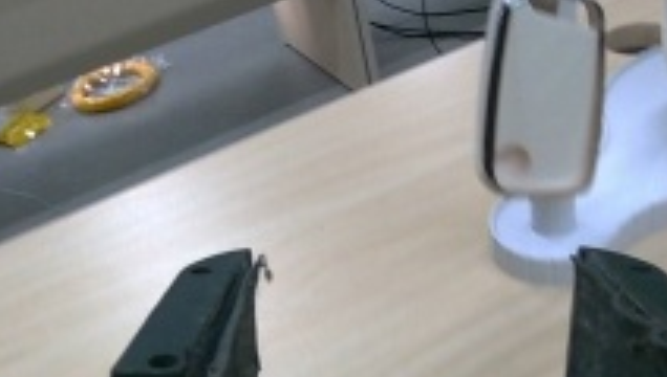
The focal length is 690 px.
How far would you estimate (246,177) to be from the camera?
1.394 ft

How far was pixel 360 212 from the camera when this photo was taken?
37.0 cm

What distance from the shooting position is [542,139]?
27.1cm

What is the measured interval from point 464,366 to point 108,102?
200.8cm

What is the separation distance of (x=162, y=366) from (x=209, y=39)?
2.439 metres

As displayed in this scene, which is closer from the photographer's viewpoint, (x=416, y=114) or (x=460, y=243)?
(x=460, y=243)

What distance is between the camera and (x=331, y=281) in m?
0.329

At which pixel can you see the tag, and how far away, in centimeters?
(542, 95), 26.4 centimeters

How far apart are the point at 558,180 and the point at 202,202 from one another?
216mm

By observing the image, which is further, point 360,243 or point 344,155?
point 344,155

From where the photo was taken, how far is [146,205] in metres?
0.423

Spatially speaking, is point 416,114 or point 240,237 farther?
point 416,114

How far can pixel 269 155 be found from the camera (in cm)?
44.1

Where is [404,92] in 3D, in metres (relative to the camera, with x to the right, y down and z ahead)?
(0.049, -0.064, 0.471)

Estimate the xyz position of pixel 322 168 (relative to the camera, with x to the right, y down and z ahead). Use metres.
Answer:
(-0.006, -0.012, 0.416)

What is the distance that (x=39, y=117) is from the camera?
2.147 meters

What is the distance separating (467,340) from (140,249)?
0.197 metres

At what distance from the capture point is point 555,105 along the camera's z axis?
26.6cm
